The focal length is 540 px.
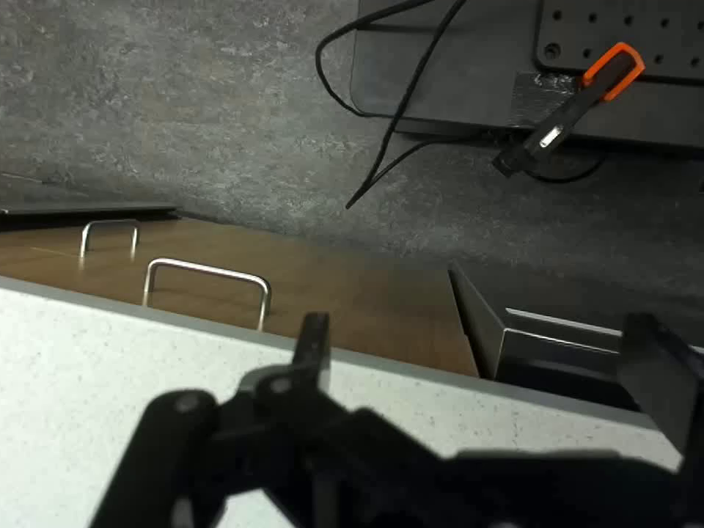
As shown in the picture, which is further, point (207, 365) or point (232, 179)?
point (232, 179)

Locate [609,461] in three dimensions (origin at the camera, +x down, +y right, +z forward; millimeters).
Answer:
(35, 45, 93)

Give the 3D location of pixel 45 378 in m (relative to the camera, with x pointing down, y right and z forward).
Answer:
(0.075, -0.200, 0.358)

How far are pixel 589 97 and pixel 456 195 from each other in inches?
30.74

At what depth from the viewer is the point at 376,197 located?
46.65 inches

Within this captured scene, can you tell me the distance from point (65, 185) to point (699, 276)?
1.438m

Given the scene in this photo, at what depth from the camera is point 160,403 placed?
0.109 m

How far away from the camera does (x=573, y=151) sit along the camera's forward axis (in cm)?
109.5

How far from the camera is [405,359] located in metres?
0.402

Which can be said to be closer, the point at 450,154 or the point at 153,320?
the point at 153,320

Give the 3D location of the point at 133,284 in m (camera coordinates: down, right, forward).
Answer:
(0.019, -0.198, 0.494)

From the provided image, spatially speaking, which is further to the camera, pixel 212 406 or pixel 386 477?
pixel 212 406

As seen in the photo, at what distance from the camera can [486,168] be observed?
3.742ft

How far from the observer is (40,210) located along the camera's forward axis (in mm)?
708

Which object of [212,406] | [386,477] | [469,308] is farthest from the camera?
[469,308]

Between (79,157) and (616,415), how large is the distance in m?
1.303

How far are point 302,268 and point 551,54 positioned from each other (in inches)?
17.07

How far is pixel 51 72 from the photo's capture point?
125.8 cm

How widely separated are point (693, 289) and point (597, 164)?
0.337m

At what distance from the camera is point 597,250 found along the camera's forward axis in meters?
1.126

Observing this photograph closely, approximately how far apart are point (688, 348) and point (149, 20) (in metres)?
1.326

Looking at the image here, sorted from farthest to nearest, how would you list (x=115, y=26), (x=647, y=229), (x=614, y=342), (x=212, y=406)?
(x=115, y=26) > (x=647, y=229) > (x=614, y=342) > (x=212, y=406)

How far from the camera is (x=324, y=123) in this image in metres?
1.186
